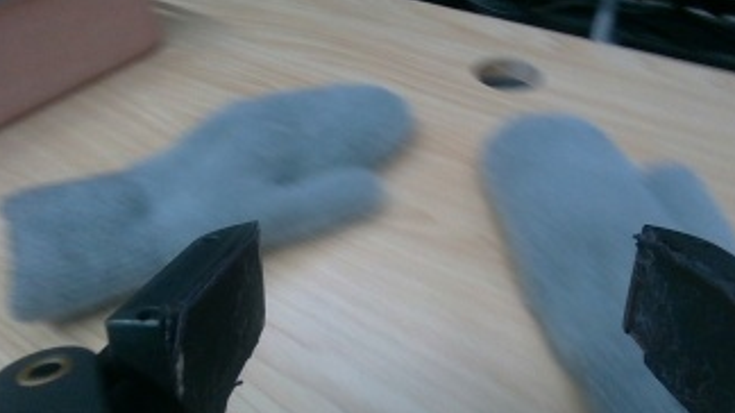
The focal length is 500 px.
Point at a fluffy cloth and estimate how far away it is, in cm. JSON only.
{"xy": [271, 164], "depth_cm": 26.7}
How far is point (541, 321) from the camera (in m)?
0.220
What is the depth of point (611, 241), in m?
0.207
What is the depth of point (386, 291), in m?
0.235
